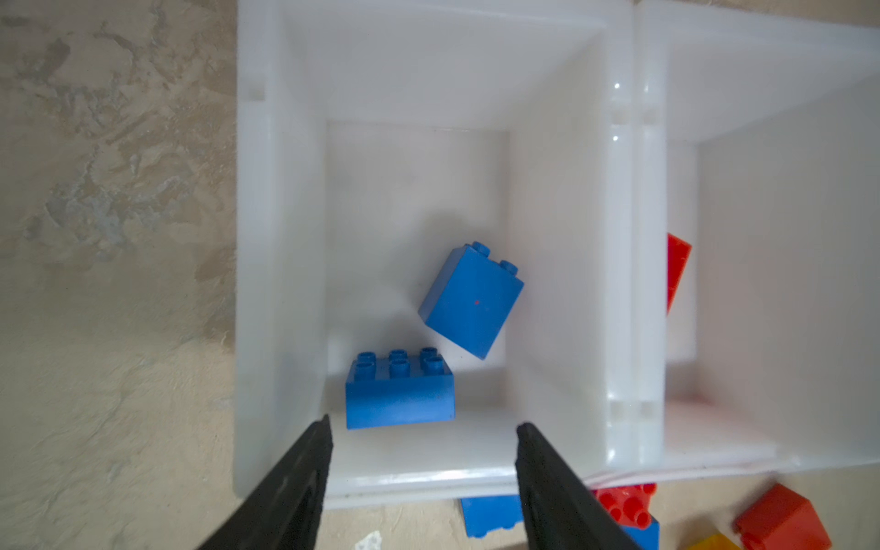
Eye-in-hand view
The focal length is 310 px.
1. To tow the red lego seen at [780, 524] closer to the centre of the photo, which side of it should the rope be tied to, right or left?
left
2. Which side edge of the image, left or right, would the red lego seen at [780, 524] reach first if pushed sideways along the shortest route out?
right
